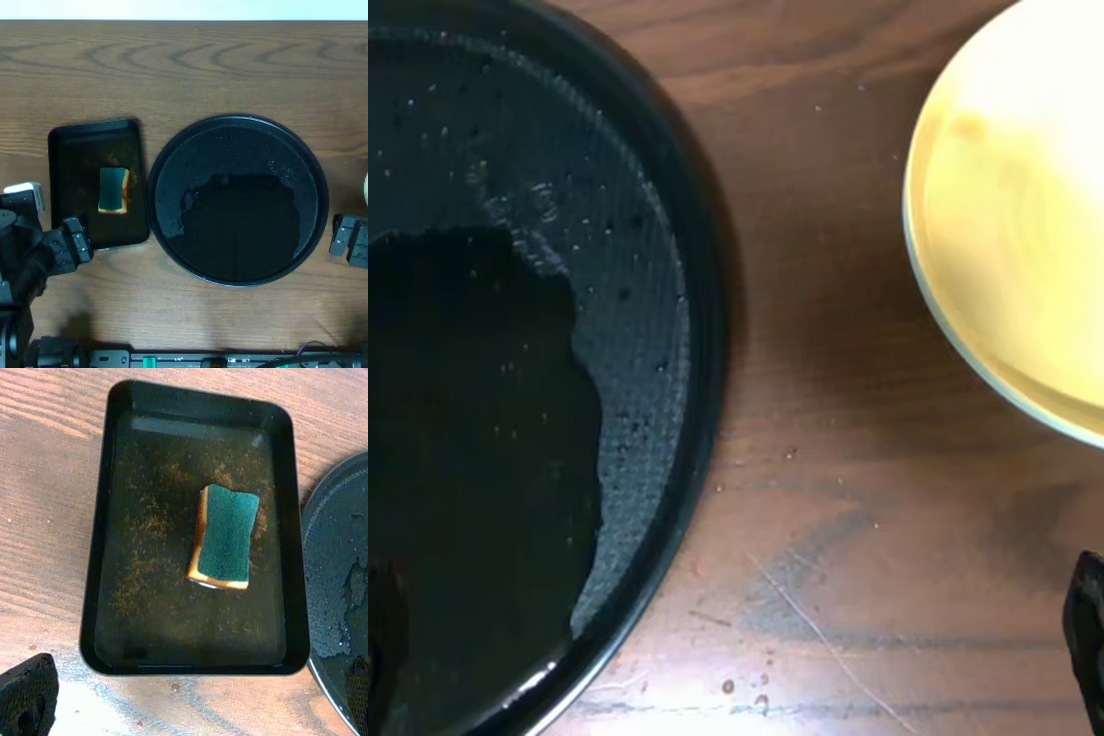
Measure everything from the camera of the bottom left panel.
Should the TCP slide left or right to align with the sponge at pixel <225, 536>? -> Right, that's it.
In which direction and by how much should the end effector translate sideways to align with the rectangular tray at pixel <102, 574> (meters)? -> 0.088 meters left, more or less.
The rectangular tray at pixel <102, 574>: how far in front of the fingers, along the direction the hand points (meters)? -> Around 0.186 meters forward.
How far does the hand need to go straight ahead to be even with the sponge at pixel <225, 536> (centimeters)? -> I'd say 20.7 centimeters.
